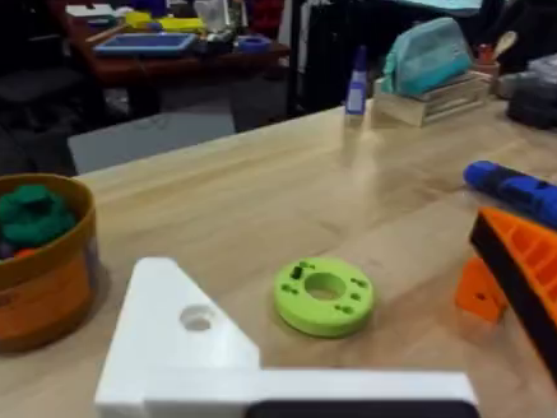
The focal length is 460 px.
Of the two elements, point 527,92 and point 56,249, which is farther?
point 527,92

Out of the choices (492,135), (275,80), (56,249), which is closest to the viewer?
(56,249)

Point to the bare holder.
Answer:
[190, 342]

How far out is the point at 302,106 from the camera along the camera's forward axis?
9.722 ft

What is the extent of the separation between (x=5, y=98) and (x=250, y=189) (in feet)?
6.865

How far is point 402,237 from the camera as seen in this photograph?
0.526m

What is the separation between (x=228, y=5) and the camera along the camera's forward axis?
1968 mm

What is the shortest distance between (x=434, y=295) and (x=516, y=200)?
199mm

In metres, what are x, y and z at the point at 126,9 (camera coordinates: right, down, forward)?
(-0.699, -0.918, 2.099)

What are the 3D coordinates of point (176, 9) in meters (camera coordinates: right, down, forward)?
(-0.453, -0.884, 2.033)

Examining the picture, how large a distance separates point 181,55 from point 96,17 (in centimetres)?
78.3

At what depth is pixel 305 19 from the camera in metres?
2.927

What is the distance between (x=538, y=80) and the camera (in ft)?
2.589

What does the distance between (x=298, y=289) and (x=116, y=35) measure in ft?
5.275

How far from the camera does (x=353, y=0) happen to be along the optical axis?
247.8 cm

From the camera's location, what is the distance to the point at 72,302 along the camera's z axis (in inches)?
14.63

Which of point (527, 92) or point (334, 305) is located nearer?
point (334, 305)

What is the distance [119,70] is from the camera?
142.2cm
